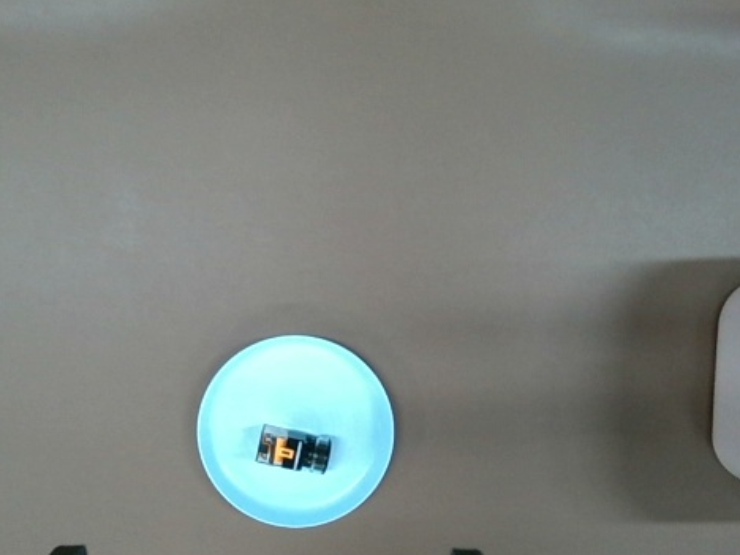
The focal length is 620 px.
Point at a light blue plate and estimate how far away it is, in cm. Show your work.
Location: (310, 385)
Opposite edges: (198, 431), (392, 431)
Size in the image = 392 − 198 = 194 px
True size ≈ 18.5 cm
Depth = focal length × true size ÷ size in the image = 620 × 18.5 ÷ 194 = 59.1 cm
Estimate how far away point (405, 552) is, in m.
0.611
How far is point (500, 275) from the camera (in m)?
0.578
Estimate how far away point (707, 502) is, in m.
0.601
